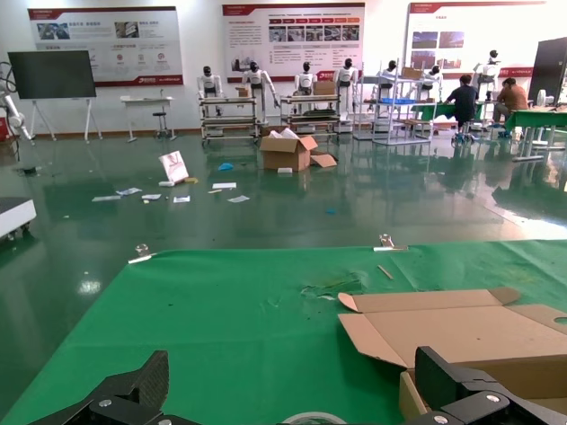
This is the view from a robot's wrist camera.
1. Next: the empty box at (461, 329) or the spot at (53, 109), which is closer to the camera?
empty box at (461, 329)
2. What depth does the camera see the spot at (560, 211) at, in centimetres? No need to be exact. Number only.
301
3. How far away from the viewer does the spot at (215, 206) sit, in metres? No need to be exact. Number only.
3.23
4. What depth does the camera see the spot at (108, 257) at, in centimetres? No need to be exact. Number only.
229
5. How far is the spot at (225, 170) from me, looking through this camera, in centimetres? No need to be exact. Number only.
439
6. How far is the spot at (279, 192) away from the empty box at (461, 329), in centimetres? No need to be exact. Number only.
308
